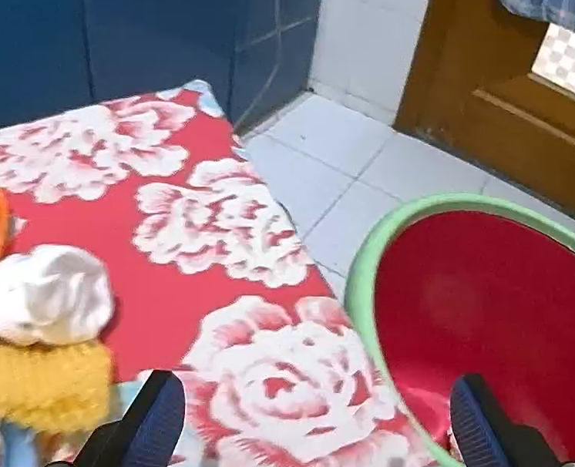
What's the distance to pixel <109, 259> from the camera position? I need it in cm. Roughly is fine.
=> 26
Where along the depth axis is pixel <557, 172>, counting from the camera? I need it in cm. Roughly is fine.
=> 115
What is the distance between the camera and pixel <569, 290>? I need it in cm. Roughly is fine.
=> 35
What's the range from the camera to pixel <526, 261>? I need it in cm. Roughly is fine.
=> 37
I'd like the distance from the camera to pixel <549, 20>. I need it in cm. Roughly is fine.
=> 89
